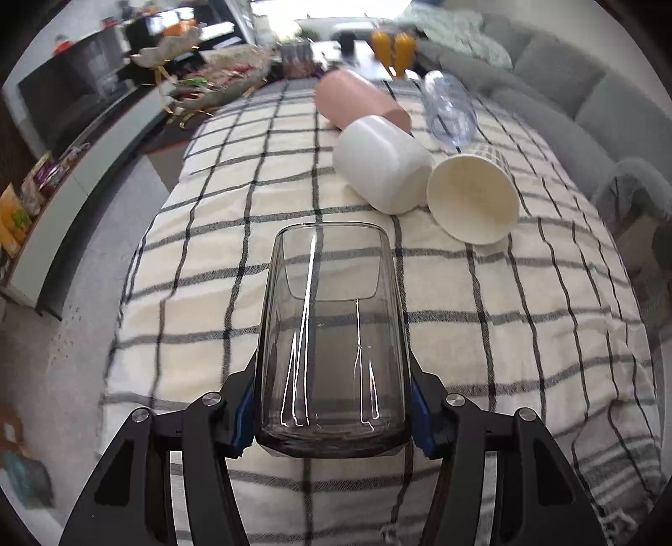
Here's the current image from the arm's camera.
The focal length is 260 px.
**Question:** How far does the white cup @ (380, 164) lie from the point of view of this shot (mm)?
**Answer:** Seen from the camera, the white cup @ (380, 164) lies at a depth of 166 millimetres.

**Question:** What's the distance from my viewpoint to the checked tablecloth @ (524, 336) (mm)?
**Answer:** The camera sees the checked tablecloth @ (524, 336) at a depth of 150 millimetres.

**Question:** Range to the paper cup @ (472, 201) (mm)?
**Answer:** The scene depth at the paper cup @ (472, 201) is 164 millimetres.

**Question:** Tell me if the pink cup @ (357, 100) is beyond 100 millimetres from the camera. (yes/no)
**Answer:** yes

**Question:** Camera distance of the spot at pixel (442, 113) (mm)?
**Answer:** The distance between the camera and the spot at pixel (442, 113) comes out to 226 millimetres.

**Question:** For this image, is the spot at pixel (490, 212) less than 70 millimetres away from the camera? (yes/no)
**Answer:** no

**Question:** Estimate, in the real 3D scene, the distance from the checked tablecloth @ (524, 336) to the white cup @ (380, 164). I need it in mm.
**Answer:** Straight-line distance, the checked tablecloth @ (524, 336) to the white cup @ (380, 164): 164 millimetres.

